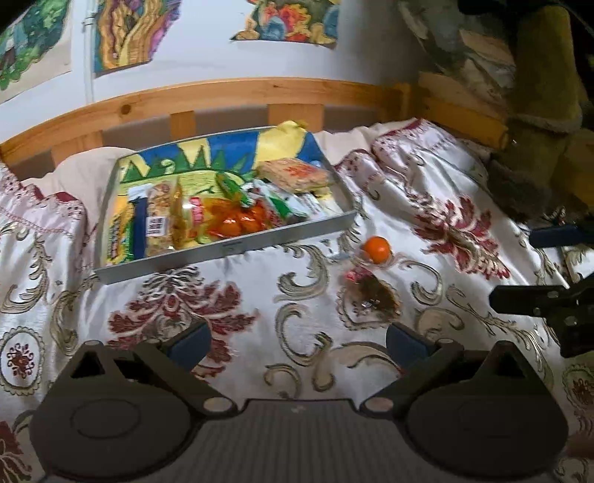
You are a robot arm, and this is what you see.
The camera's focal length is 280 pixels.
Order the spot at pixel (x=245, y=337) and the spot at pixel (x=171, y=428) by distance to the camera: which is closest?
=> The spot at pixel (x=171, y=428) is the nearer one.
Work out which of the spot at pixel (x=293, y=26) and the spot at pixel (x=287, y=388) is closer to the camera.
=> It looks like the spot at pixel (x=287, y=388) is nearer.
Give the 3D distance separating the spot at pixel (x=361, y=221) and the spot at pixel (x=287, y=388).
=> Around 25.4 cm, point to point.
Depth check: which is nearer the camera, the spot at pixel (x=371, y=363) or the spot at pixel (x=361, y=221)?
=> The nearer one is the spot at pixel (x=371, y=363).
Estimate the camera's range to the spot at pixel (x=168, y=226).
=> Close to 31.8 cm.
